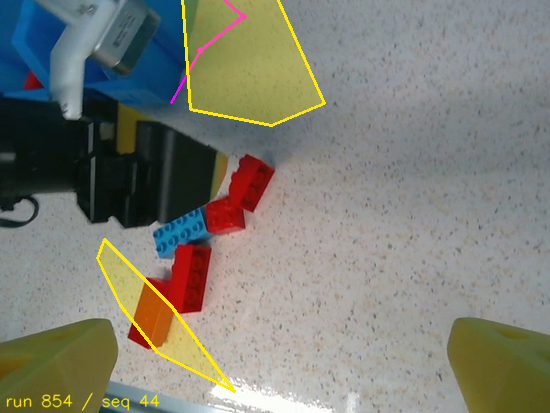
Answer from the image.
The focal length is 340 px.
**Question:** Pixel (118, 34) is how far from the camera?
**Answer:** Around 187 millimetres.

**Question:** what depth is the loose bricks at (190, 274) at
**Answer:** Around 318 millimetres.

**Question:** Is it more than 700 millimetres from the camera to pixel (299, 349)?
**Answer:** No.

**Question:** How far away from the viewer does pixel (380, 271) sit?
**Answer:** Around 275 millimetres.

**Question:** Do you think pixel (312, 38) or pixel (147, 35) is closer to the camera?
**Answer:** Pixel (147, 35).

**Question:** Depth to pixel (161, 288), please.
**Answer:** Around 335 millimetres.

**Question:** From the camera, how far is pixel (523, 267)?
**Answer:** Around 236 millimetres.

